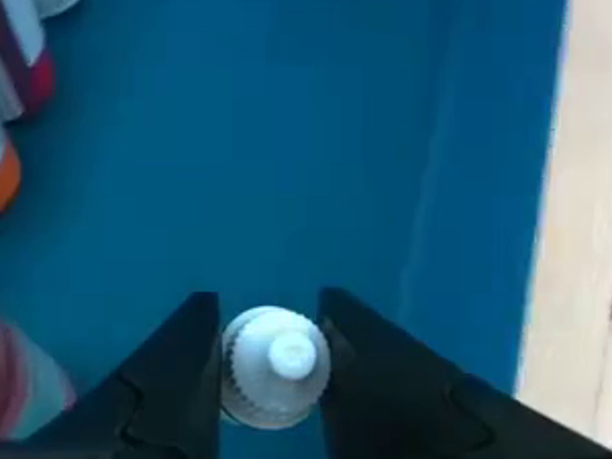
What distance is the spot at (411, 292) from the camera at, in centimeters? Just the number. 20.7
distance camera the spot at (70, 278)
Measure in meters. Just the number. 0.194
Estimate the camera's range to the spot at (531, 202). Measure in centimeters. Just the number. 14.9
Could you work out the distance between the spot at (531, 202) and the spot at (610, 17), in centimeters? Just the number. 15.3
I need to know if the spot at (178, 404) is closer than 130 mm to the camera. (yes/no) Yes
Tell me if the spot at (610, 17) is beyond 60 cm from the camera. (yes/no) No
